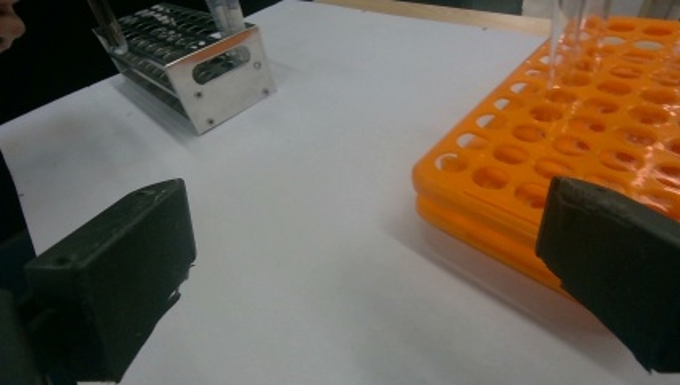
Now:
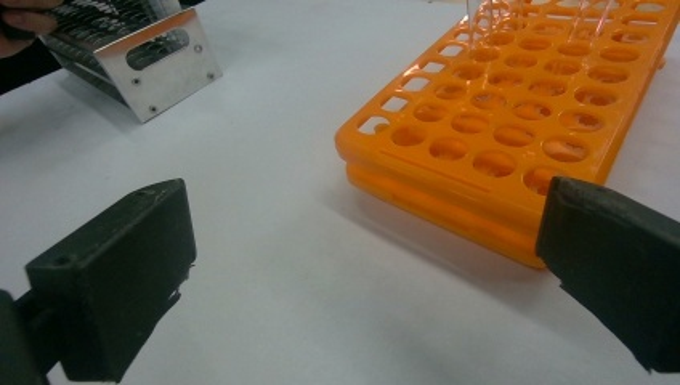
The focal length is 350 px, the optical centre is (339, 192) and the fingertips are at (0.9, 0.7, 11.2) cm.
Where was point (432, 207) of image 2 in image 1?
[511, 251]
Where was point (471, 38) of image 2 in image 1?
[546, 76]
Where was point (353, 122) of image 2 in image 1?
[430, 156]
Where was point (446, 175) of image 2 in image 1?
[523, 218]
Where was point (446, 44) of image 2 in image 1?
[519, 80]
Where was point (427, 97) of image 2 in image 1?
[505, 137]
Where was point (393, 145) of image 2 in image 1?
[476, 185]
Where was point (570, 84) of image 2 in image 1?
[659, 134]
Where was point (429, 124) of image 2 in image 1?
[510, 166]
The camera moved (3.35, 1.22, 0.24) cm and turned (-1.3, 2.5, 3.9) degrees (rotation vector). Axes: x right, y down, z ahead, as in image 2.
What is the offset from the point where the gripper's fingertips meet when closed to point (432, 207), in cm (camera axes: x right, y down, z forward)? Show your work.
In image 1: (511, 251)
Lens distortion: small
Corrected for the turn = (511, 251) rotated by (1.3, -2.5, -3.9) degrees = (495, 231)
Disparity in x = 495 - 432 = 63 px
Pixels from centre = 495 - 339 = 156 px
Depth = (focal length × move right - pixels from centre × move ahead) / disparity = (350 × 3.35 - 156 × 0.24) / 63 = (1172.5 - 37.44) / 63 = 1135.06 / 63 = 18.0 cm
Right of the camera = (x - centre x) × depth / focal length = (432 - 339) × 18.0 / 350 = 4.8 cm
Down from the camera = (y - centre y) × depth / focal length = (207 - 192) × 18.0 / 350 = 0.8 cm
From the fingertips = (right, down, depth) - fingertips = (4.8, 0.8, 18.0) - (0.9, 0.7, 11.2) = (3.9, 0.1, 6.8) cm
Between the fingers? no
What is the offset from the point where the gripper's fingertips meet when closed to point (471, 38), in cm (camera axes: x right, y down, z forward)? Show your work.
In image 1: (546, 76)
Lens distortion: small
Corrected for the turn = (546, 76) rotated by (1.3, -2.5, -3.9) degrees = (519, 57)
Disparity in x = 519 - 471 = 48 px
Pixels from centre = 519 - 339 = 180 px
Depth = (focal length × move right - pixels from centre × move ahead) / disparity = (350 × 3.35 - 180 × 0.24) / 48 = (1172.5 - 43.2) / 48 = 1129.3 / 48 = 23.5 cm
Right of the camera = (x - centre x) × depth / focal length = (471 - 339) × 23.5 / 350 = 8.9 cm
Down from the camera = (y - centre y) × depth / focal length = (38 - 192) × 23.5 / 350 = -10.3 cm
From the fingertips = (right, down, depth) - fingertips = (8.9, -10.3, 23.5) - (0.9, 0.7, 11.2) = (8.0, -11.0, 12.3) cm
Between the fingers? no
